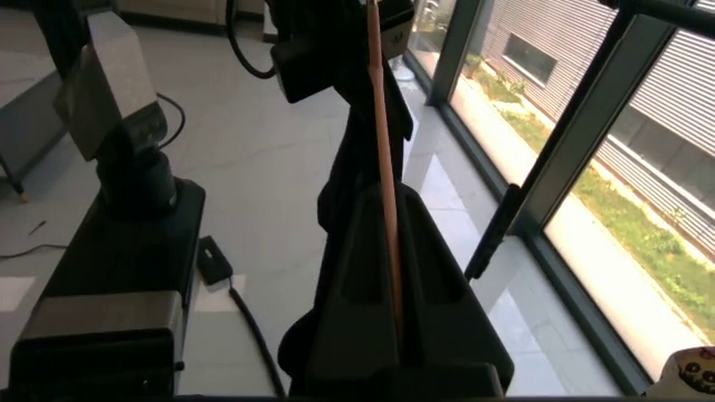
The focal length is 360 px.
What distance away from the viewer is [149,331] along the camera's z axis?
379 mm
